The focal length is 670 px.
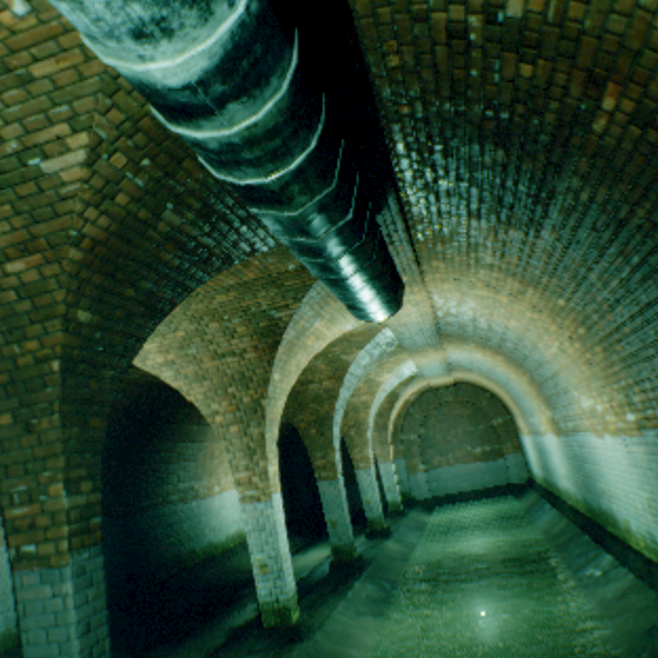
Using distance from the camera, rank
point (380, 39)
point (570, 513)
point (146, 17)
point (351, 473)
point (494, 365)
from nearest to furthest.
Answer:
1. point (146, 17)
2. point (380, 39)
3. point (570, 513)
4. point (494, 365)
5. point (351, 473)

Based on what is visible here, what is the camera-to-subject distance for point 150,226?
4.72 m

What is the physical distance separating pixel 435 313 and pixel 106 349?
8160mm

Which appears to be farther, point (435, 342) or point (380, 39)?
point (435, 342)

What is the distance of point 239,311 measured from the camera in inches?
333

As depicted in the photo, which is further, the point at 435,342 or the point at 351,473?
the point at 351,473

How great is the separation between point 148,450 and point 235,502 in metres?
6.69

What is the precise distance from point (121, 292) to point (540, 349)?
8283 millimetres

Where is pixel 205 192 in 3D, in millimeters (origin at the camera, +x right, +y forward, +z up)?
(-931, 4896, 1018)

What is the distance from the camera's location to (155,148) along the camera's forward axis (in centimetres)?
408

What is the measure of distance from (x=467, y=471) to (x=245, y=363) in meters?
21.1

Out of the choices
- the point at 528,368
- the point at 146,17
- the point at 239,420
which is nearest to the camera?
the point at 146,17

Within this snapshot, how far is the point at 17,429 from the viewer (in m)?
4.60

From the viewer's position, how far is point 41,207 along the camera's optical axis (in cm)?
393

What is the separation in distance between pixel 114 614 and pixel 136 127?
12.5 metres

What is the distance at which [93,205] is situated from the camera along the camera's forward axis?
13.3 feet

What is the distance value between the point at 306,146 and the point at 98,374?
288cm

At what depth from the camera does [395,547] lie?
56.4 ft

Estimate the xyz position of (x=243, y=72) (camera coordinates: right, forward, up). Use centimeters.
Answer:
(-29, 220, 86)

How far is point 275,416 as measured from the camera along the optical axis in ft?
32.4

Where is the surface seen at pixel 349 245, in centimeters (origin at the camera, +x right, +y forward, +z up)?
(11, 433, 54)

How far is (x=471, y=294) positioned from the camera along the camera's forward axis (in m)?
10.3
